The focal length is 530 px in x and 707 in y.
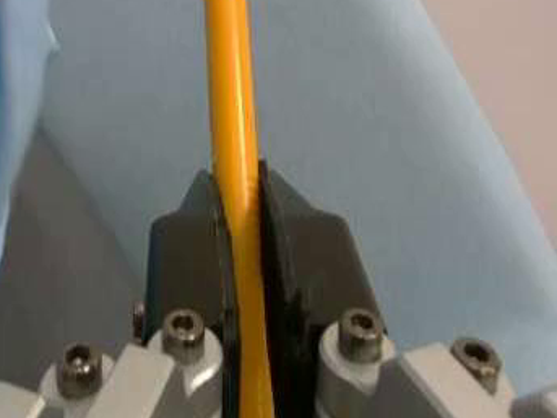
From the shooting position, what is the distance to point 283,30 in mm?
533

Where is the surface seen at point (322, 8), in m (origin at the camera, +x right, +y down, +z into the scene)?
(0.041, -0.146, 0.528)

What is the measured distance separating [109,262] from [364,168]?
0.911 feet

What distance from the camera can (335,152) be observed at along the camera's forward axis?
548 millimetres

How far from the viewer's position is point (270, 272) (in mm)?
113

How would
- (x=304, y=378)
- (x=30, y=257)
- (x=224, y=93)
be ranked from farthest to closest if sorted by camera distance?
(x=30, y=257), (x=224, y=93), (x=304, y=378)

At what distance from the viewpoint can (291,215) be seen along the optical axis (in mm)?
114

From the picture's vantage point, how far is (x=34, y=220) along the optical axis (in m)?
0.491

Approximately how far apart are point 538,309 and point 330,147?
234 millimetres

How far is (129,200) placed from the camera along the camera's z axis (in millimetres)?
571

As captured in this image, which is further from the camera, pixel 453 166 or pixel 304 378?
pixel 453 166

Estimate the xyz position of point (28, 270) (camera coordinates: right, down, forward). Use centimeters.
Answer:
(-22.4, 4.2, 44.3)

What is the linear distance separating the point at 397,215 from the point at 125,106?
294mm

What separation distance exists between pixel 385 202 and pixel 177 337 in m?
0.486

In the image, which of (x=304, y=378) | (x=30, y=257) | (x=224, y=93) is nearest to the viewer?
(x=304, y=378)

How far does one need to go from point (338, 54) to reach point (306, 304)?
0.459 metres

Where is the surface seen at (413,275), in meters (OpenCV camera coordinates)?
(0.133, 0.051, 0.563)

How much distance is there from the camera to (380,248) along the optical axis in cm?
56.1

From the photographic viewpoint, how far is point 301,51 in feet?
1.757

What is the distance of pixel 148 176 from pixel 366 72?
239mm

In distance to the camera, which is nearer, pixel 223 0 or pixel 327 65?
pixel 223 0

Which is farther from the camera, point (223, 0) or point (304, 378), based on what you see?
point (223, 0)

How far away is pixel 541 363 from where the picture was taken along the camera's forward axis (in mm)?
540
